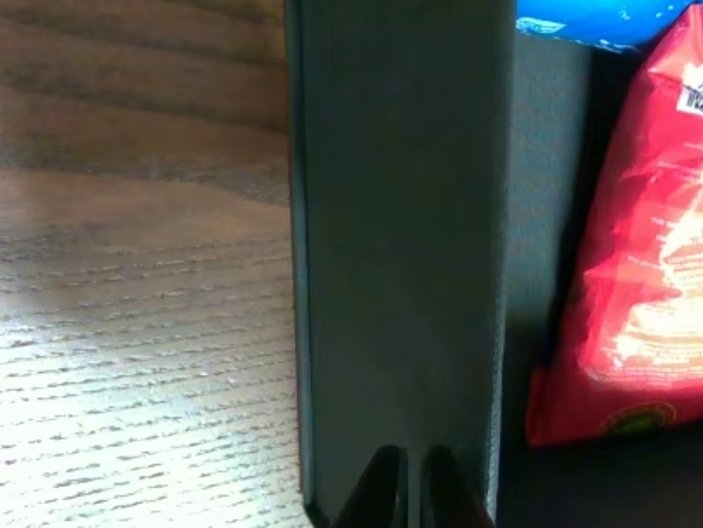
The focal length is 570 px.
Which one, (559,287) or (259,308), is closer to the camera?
(259,308)

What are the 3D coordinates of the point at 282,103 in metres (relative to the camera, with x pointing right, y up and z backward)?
(-0.017, 0.040, -0.144)

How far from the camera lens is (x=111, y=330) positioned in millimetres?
140

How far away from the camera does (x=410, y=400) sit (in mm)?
105

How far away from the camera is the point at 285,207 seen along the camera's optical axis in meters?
0.149

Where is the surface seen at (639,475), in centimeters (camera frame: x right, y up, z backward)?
(9.4, -6.9, -17.4)

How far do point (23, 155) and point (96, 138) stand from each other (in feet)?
0.047

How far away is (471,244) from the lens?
8.6 centimetres

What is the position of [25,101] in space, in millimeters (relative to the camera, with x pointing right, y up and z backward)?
(-67, 33, -124)

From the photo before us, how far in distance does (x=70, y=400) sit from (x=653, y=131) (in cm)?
16.9

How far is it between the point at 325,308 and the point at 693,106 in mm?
117

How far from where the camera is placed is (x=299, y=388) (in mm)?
160

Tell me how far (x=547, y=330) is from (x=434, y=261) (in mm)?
112

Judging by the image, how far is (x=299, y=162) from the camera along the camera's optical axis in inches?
5.70

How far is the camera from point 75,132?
0.421 feet

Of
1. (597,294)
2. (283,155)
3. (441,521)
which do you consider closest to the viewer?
(441,521)

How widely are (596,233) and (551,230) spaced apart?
0.015 metres

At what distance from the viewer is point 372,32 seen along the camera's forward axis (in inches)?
4.15

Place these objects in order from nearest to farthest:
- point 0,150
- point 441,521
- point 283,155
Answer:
point 441,521 < point 0,150 < point 283,155

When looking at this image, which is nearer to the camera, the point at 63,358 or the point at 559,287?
the point at 63,358

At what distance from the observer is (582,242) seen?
0.589 ft

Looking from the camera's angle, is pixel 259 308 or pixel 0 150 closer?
pixel 0 150
